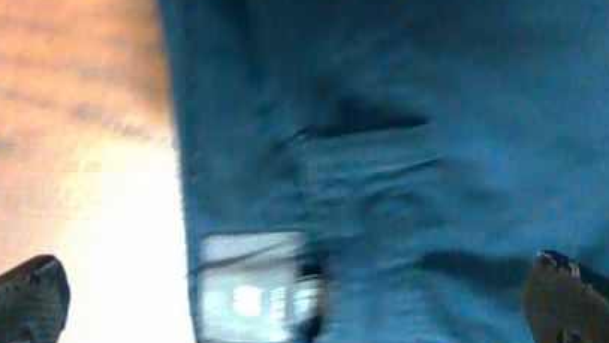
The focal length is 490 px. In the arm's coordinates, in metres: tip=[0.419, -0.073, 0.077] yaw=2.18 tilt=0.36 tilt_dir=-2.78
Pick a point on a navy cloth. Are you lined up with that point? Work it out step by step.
Navy cloth: pixel (467, 9)
Spot straight below the gripper: (274, 174)
Offset right in the image ≈ 0.071 m
Offset up in the image ≈ 0.061 m
Image right, in the arm's axes = (cos(yaw), sin(yaw)) = (cos(2.18), sin(2.18)) = (-0.572, 0.820)
Image up, in the arm's axes = (-sin(yaw), cos(yaw)) = (-0.820, -0.572)
Move = offset right × image right + offset up × image up = 0.071 × (-0.572, 0.820) + 0.061 × (-0.820, -0.572) = (-0.091, 0.023) m
Goal = tip + move = (0.419, -0.073) + (-0.091, 0.023) = (0.328, -0.050) m
Length of the move = √((-0.091)² + 0.023²) = 0.094 m
Lined up (within 0.02 m)? 0.094 ≥ 0.02, so no
